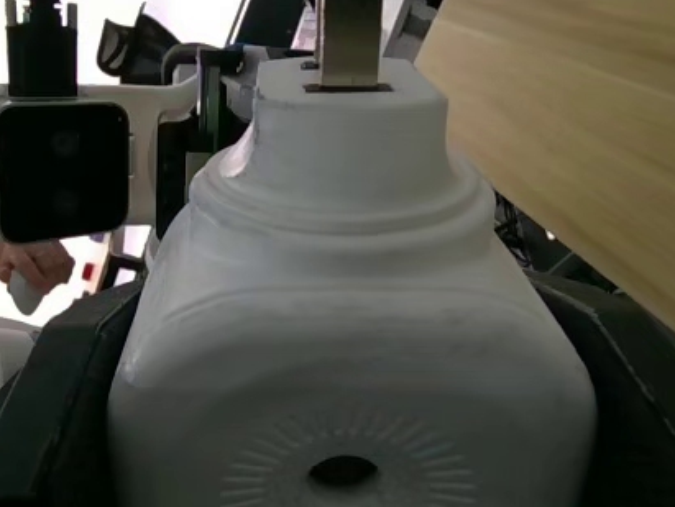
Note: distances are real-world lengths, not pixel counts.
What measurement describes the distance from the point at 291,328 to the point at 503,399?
0.92 inches

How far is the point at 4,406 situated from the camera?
0.063 metres

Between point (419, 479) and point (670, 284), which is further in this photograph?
point (670, 284)

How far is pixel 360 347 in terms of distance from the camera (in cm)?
6.6

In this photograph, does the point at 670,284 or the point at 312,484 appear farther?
the point at 670,284

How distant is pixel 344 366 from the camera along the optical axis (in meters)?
0.066

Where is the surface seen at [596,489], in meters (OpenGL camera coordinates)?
(0.029, -0.027, -0.076)

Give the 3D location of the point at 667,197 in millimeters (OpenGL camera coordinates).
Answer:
(170, 29, -346)

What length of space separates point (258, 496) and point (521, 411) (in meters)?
0.031

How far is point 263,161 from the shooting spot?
7.1 centimetres

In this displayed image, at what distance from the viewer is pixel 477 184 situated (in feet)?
0.258

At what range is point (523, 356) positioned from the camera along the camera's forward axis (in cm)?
6.9

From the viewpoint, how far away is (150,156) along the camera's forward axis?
0.657 ft

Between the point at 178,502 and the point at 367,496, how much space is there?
22 millimetres

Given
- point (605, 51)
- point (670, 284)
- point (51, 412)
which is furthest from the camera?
point (605, 51)

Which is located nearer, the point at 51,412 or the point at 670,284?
the point at 51,412

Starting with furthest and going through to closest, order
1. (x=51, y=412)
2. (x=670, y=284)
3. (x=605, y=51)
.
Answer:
(x=605, y=51), (x=670, y=284), (x=51, y=412)

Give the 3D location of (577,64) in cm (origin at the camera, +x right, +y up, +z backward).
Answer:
(16.2, 12.8, -44.4)

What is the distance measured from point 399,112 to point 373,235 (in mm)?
13

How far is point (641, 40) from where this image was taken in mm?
394

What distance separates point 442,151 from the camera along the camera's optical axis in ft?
0.245
